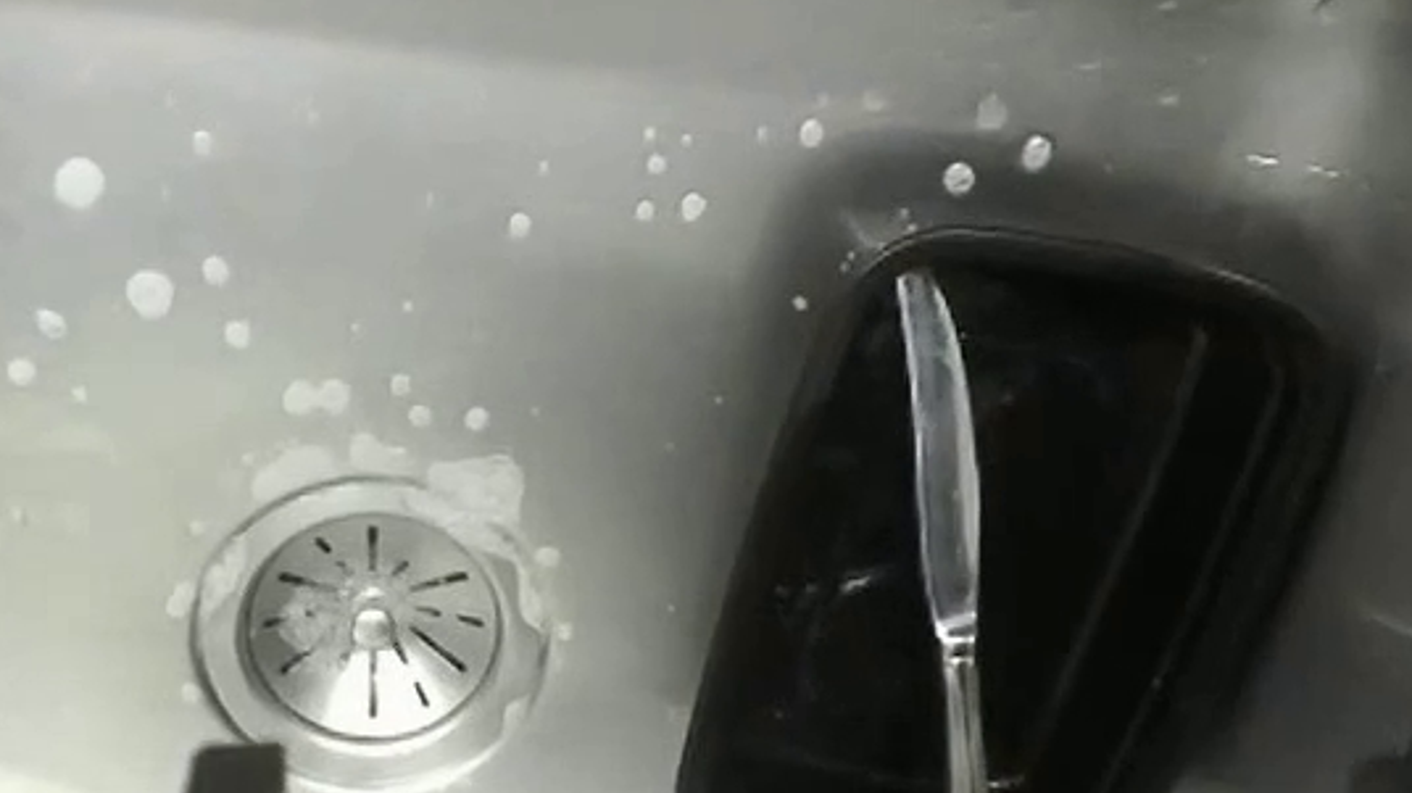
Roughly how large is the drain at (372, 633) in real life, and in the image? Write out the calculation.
Real span ≈ 10.8 cm
Opposite edges: (211, 684), (521, 588)
Apparent span = sqrt((521 - 211)^2 + (684 - 588)^2) = 325 px
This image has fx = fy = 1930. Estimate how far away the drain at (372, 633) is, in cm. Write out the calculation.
Distance = focal length * real span / apparent span = 1930 * 10.8 / 325 = 64.1 cm
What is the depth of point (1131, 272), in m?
0.568
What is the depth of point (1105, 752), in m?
0.621
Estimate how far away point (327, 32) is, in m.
0.546
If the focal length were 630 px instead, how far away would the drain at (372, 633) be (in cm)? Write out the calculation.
Distance = focal length * real span / apparent span = 630 * 10.8 / 325 = 20.9 cm
